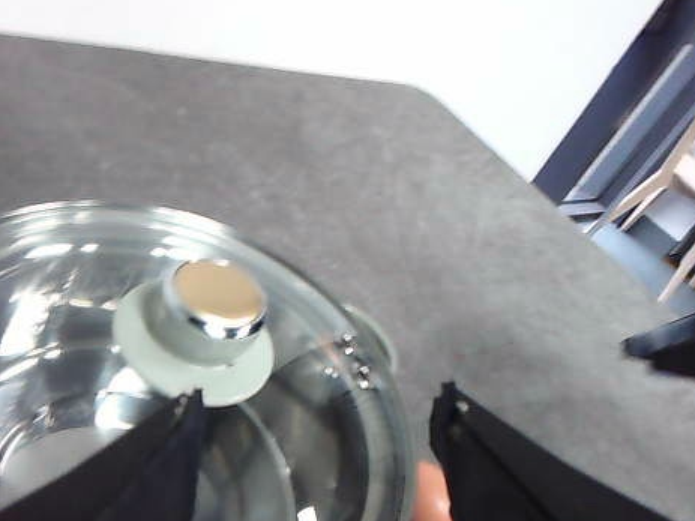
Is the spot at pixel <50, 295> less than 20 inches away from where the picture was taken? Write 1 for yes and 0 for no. 1
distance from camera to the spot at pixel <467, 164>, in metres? 1.05 metres
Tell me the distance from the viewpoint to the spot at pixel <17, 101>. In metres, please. 0.65 metres
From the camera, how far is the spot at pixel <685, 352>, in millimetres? 332 millimetres
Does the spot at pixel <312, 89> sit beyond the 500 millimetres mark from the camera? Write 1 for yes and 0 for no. 1
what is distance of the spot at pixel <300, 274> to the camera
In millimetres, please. 410 millimetres
